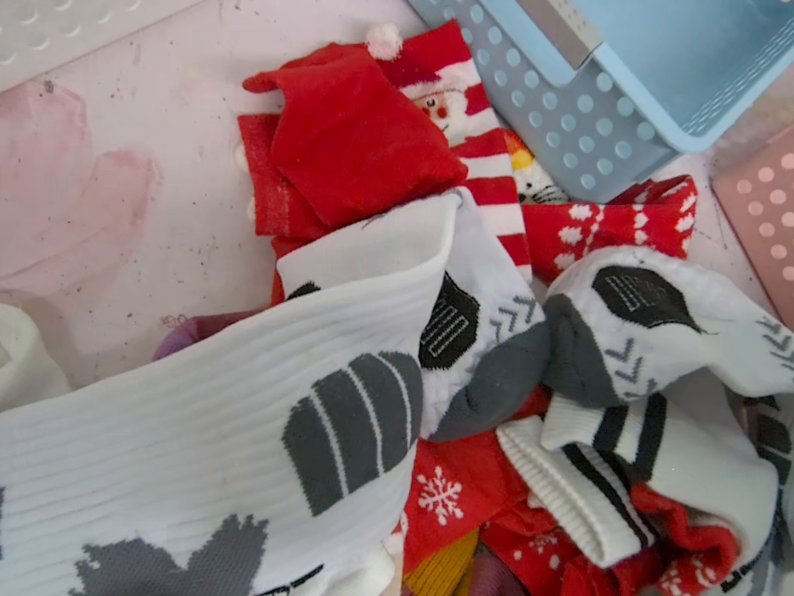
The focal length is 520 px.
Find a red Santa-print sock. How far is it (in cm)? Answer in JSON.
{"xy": [575, 229], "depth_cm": 29.1}
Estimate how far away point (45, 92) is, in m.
0.246
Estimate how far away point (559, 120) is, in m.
0.278
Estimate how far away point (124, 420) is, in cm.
17.6
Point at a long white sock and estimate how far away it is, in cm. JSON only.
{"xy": [210, 475], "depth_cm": 16.9}
